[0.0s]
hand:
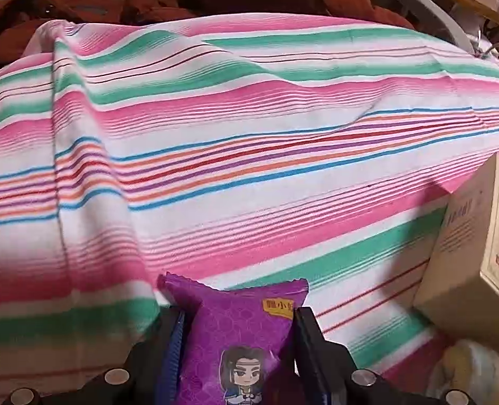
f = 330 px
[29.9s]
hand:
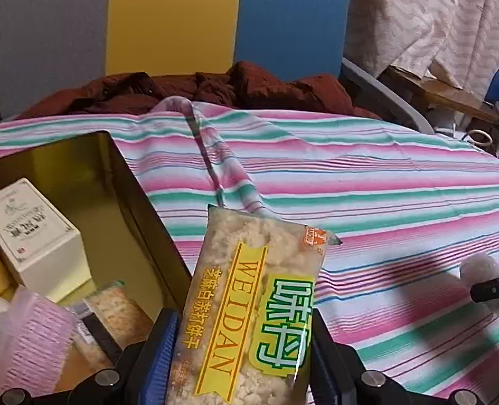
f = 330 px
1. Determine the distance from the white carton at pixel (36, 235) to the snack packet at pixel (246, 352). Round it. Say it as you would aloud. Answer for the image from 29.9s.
Sixteen centimetres.
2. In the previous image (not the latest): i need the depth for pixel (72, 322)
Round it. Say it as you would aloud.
Eleven centimetres.
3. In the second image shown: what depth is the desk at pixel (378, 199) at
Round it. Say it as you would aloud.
Thirty-eight centimetres.
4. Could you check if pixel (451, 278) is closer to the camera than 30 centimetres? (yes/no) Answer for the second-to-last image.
Yes.
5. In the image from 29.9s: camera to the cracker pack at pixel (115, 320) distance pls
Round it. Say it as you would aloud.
Seventeen centimetres.
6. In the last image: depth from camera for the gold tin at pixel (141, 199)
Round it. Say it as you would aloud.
Twenty-three centimetres.
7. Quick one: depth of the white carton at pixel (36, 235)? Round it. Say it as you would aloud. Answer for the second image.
Eighteen centimetres.
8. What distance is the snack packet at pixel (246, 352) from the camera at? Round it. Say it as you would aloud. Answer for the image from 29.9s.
Ten centimetres.
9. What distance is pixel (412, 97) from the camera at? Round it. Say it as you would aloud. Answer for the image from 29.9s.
Ninety-three centimetres.
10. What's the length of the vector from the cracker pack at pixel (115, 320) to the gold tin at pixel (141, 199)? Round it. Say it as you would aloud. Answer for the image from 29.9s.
Nine centimetres.
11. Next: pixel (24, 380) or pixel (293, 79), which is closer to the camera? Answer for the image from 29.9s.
Pixel (24, 380).
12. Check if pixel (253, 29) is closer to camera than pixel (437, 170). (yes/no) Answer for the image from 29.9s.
No.
